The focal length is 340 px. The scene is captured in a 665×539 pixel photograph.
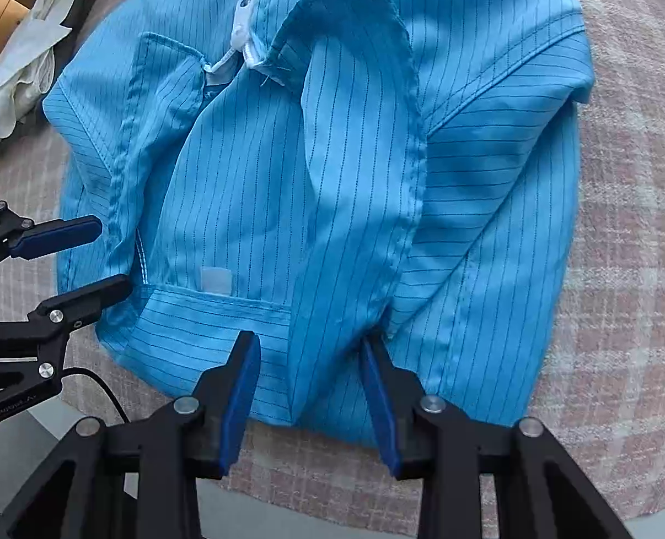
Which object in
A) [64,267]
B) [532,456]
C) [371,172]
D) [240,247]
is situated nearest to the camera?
[532,456]

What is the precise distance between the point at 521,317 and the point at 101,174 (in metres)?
0.230

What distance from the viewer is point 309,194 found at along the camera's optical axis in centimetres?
12.9

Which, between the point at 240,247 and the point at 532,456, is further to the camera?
the point at 240,247

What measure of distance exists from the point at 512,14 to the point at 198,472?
0.173 meters

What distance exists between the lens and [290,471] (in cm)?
16.5

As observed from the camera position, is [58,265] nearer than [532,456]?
No

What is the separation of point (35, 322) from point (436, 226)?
0.171 m

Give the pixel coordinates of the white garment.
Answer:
(26, 67)

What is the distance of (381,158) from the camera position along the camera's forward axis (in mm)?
102

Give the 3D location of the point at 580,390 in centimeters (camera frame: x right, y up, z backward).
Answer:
(11.8, -5.8, -12.1)

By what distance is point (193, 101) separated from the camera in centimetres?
14.4

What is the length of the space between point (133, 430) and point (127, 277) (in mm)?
116

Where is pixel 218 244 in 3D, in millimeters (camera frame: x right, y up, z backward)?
(-48, 11, -137)

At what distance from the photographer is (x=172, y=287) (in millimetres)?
146

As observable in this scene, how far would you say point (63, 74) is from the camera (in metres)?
0.152

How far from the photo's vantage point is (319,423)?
0.436 ft

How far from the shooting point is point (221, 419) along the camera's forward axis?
2.88 inches
